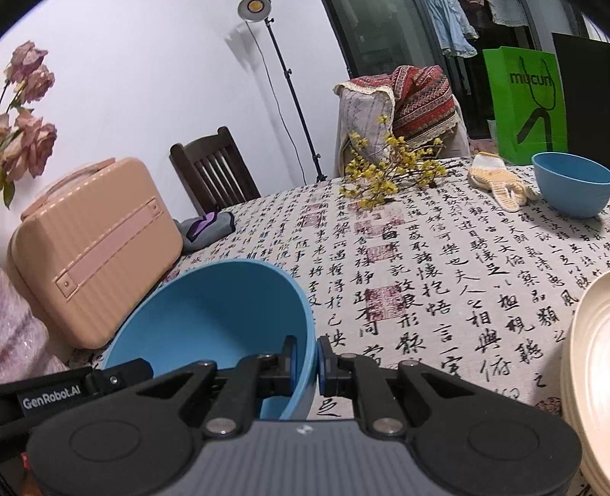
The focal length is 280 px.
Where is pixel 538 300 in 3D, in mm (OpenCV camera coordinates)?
(227, 24, 207)

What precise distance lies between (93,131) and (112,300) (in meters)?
0.49

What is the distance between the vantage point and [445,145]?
3.409ft

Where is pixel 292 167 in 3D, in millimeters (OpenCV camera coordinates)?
(-91, -765, 1909)

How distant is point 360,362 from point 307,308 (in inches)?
1.80

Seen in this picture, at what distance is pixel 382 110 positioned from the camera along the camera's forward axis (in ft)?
2.77

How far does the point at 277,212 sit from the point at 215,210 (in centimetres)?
40.8

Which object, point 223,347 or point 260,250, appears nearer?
point 223,347

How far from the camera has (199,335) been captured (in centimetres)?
19.7

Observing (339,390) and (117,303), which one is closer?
(339,390)

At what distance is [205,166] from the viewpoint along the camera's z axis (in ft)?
3.06

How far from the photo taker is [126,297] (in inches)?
16.06

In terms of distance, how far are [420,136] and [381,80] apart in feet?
0.91

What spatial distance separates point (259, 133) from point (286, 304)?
168.4 cm

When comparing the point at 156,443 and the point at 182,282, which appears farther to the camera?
the point at 182,282

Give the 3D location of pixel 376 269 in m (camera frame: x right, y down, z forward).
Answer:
(0.085, -0.008, 0.334)

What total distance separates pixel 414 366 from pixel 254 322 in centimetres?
12.5

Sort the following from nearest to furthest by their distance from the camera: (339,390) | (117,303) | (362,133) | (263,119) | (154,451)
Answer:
1. (154,451)
2. (339,390)
3. (117,303)
4. (362,133)
5. (263,119)

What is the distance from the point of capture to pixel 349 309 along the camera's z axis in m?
0.29

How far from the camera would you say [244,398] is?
67mm

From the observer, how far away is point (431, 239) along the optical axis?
1.143 feet

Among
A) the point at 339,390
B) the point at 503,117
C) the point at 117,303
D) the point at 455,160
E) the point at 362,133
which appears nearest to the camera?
the point at 339,390

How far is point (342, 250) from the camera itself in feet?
1.29
